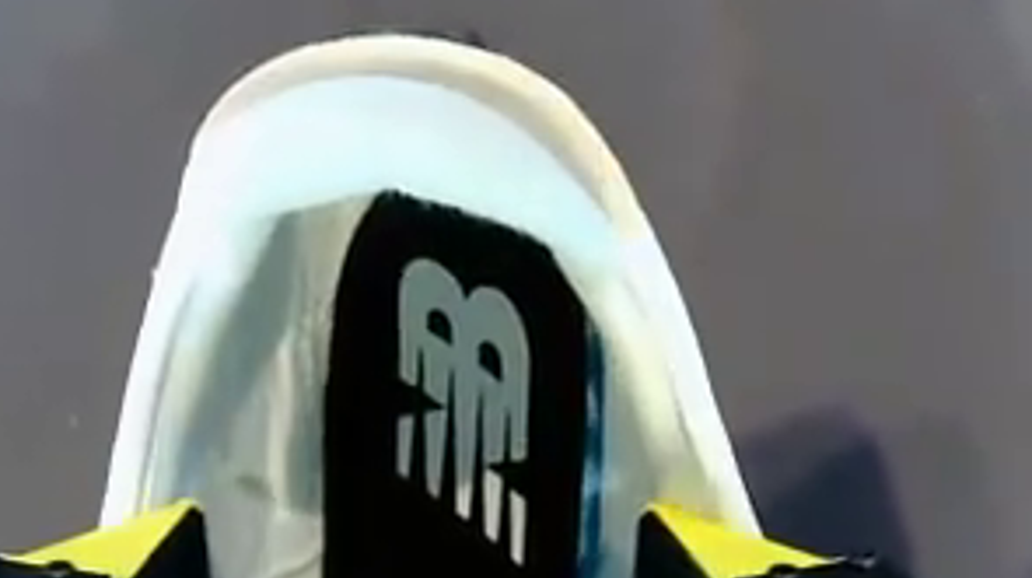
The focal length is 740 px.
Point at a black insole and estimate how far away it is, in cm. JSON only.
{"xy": [456, 324], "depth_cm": 11.7}
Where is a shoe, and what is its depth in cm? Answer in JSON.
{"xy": [467, 418], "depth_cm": 11.5}
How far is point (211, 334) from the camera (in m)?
0.106
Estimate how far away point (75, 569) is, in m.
0.074
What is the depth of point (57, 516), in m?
0.180
